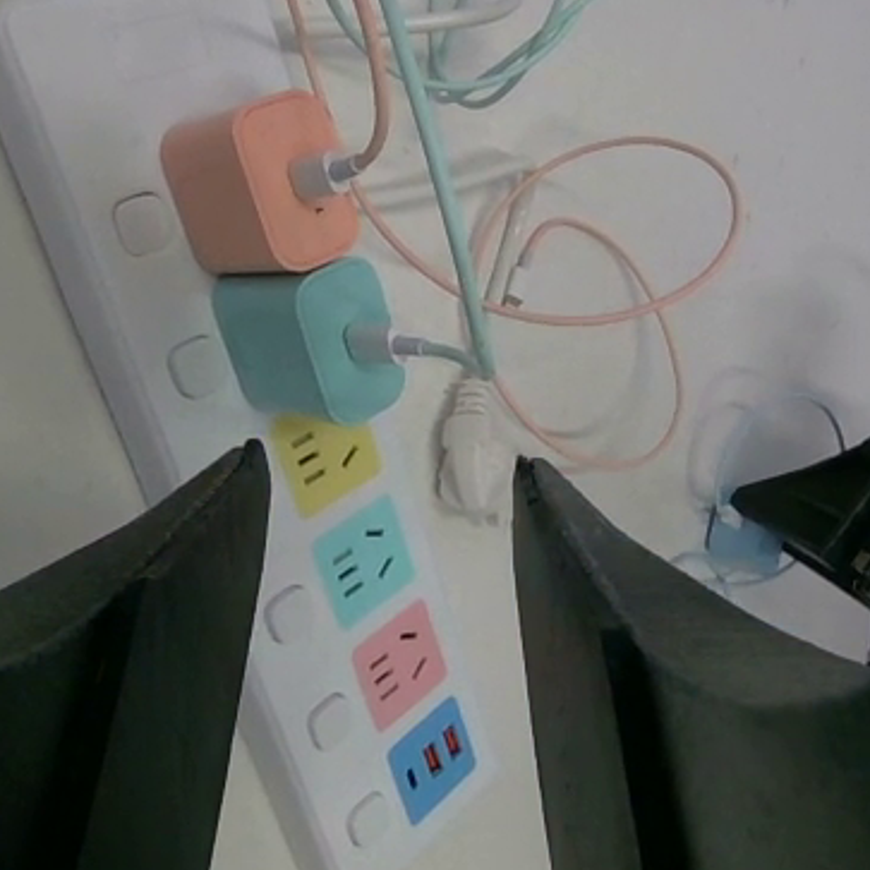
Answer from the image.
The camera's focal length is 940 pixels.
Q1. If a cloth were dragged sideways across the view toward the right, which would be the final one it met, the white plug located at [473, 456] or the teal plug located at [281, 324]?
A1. The white plug.

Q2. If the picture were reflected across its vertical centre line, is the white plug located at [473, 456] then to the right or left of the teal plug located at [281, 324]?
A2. Left.

